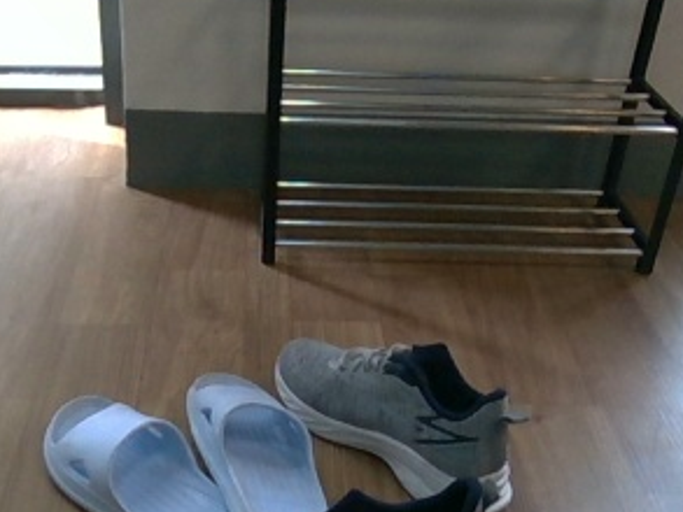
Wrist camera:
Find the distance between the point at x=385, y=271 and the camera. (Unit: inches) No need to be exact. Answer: 46 inches
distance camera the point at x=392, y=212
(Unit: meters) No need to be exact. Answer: 1.33 meters
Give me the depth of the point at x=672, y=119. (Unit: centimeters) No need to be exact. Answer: 132 centimeters
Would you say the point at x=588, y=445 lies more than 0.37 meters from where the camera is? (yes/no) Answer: yes
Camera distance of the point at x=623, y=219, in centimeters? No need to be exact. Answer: 132 centimeters
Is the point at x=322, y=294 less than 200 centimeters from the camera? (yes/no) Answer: yes
